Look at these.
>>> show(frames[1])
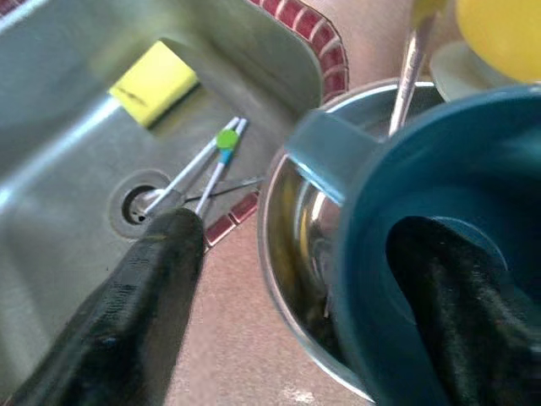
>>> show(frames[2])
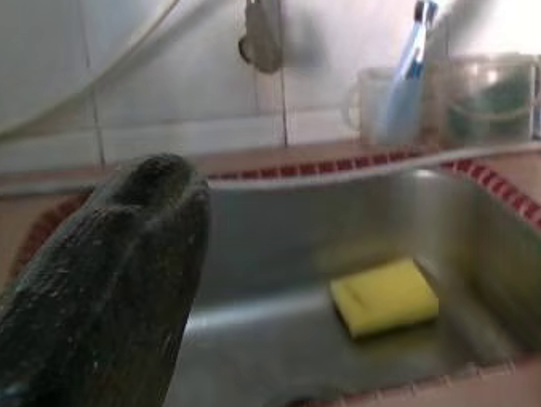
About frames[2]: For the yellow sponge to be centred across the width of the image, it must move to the left.
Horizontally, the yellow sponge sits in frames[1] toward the left.
